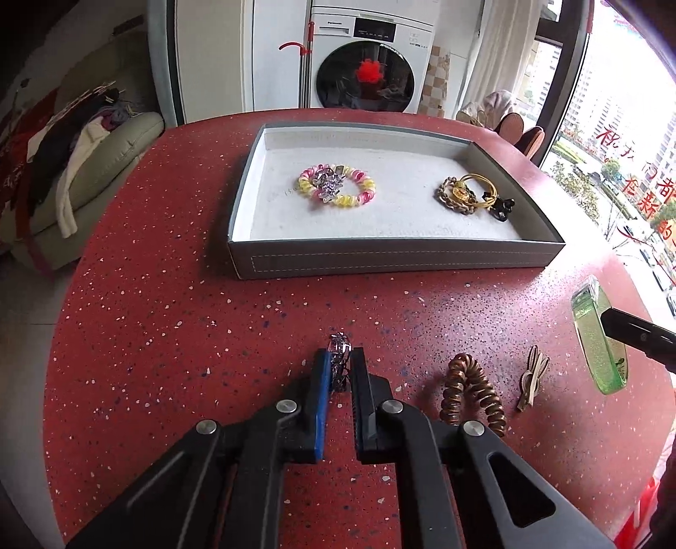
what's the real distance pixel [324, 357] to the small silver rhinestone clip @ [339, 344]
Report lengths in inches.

About 1 inch

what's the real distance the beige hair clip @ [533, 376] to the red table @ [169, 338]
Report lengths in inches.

About 10 inches

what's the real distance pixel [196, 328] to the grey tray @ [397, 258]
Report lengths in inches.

About 5 inches

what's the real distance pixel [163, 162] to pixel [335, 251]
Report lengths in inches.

About 12 inches

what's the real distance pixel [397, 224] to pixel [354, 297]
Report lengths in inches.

About 3 inches

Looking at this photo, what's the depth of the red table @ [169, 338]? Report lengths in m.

About 0.14 meters

